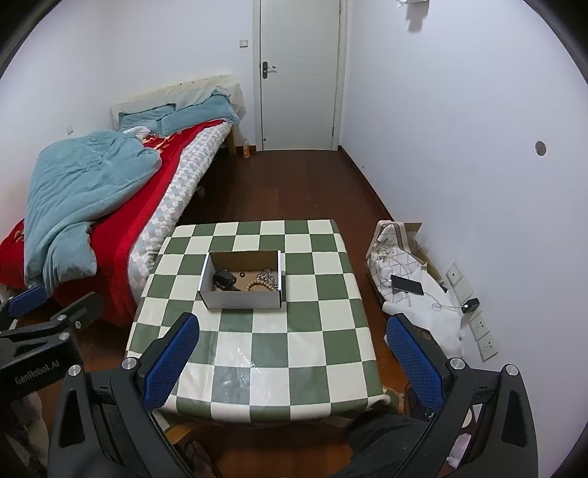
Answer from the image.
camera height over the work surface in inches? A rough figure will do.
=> ~18 inches
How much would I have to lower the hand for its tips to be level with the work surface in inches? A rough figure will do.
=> ~13 inches
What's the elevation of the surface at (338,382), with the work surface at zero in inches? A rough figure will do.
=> ~0 inches
